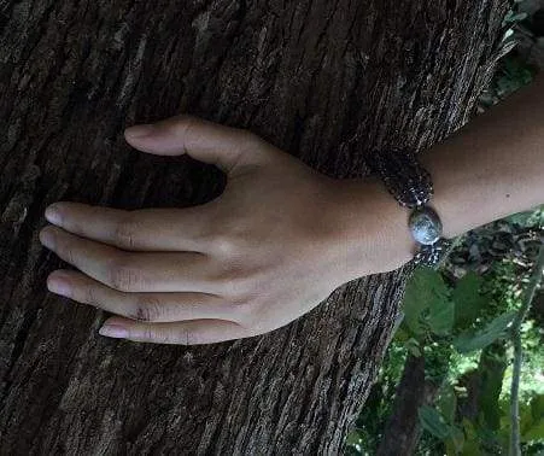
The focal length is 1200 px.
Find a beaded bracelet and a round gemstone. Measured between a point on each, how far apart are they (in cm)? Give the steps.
Beaded bracelet: at (414, 199), depth ≈ 58.4 cm
Round gemstone: at (425, 226), depth ≈ 59.4 cm
Gap across the image ≈ 1.4 cm
Depth gap = 59.4 − 58.4 = 1.0 cm
Distance = √(gap across the image² + depth gap²) = √(1.4² + 1.0²) = 1.7 cm
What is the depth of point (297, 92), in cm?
66.3
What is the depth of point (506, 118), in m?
0.578
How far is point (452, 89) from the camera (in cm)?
75.2
